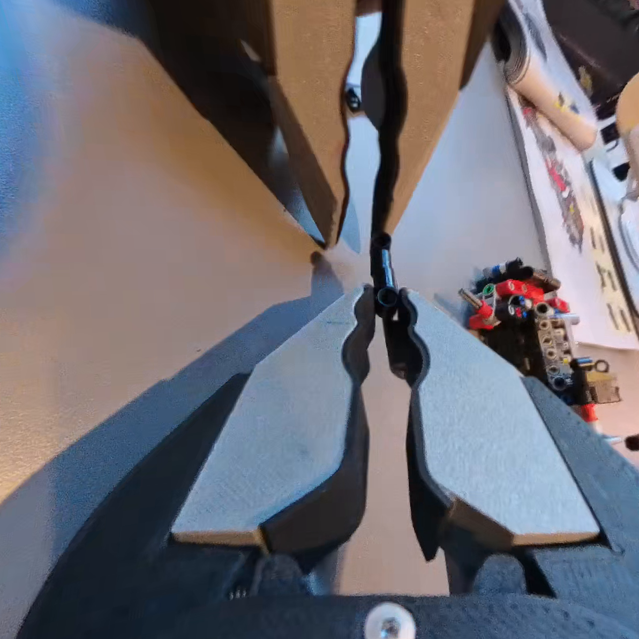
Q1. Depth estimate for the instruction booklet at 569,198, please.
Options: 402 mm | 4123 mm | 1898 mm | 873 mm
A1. 402 mm

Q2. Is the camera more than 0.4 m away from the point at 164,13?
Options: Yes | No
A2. No

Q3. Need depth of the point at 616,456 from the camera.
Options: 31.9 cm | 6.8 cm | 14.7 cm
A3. 6.8 cm

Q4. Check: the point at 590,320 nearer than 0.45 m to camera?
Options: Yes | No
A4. Yes

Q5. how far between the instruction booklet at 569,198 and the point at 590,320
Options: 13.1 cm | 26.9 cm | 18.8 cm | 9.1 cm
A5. 13.1 cm

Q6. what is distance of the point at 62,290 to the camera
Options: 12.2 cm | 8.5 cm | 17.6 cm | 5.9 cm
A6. 12.2 cm

